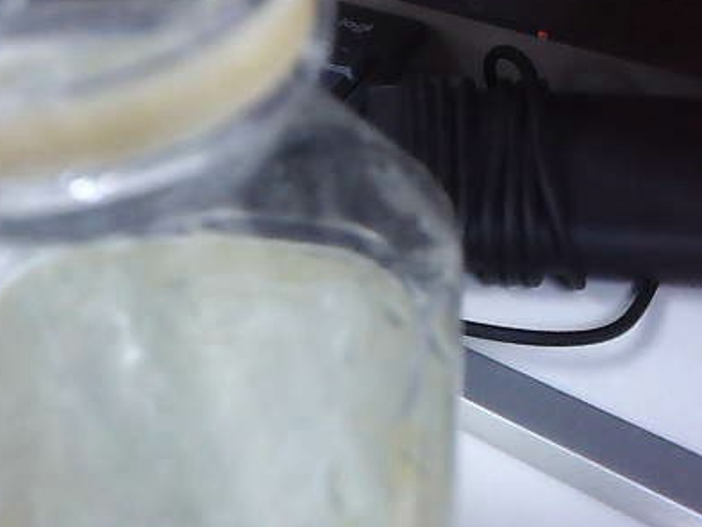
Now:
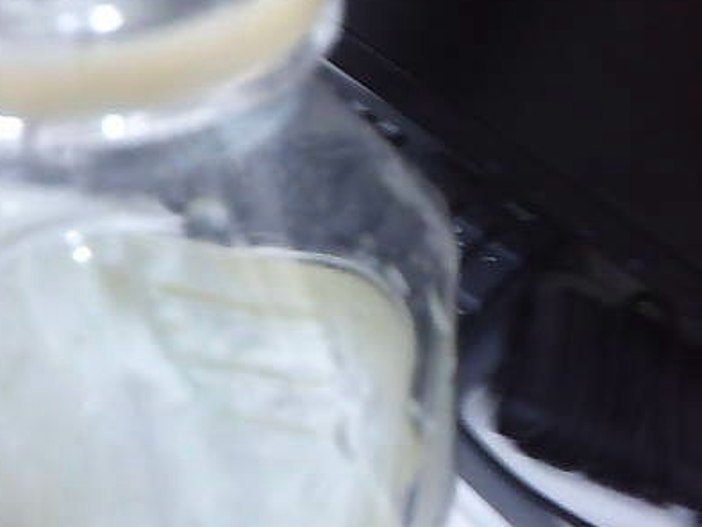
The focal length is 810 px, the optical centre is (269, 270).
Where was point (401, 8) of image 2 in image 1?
out of view
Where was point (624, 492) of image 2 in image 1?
[525, 281]
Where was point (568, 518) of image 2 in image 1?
[461, 330]
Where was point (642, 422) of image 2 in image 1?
[517, 191]
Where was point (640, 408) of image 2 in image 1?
[512, 176]
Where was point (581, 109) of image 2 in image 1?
out of view
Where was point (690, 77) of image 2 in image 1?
out of view
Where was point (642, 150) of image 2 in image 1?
out of view
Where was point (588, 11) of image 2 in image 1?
out of view
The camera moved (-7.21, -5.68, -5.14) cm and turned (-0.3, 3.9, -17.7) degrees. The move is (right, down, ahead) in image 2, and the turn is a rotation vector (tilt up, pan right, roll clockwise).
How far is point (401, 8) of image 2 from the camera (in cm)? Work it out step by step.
In image 1: out of view, so can't triangulate
Depth by eye ≈ 27.3 cm
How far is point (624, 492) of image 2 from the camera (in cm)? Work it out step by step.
In image 1: (525, 281)
Lens distortion: small
Without the rotation = (525, 281) rotated by (0.3, -3.9, 17.7) degrees = (452, 344)
Disparity in x = 452 − 624 = -172 px
Pixels from centre = 452 − 269 = 183 px
Depth = (focal length × move right − pixels from centre × move ahead) ÷ disparity = (810 × (-7.21) − 183 × (-5.14)) ÷ (-172) = (-5840.1 − (-940.62)) ÷ (-172) = -4899.48 ÷ (-172) = 28.5 cm
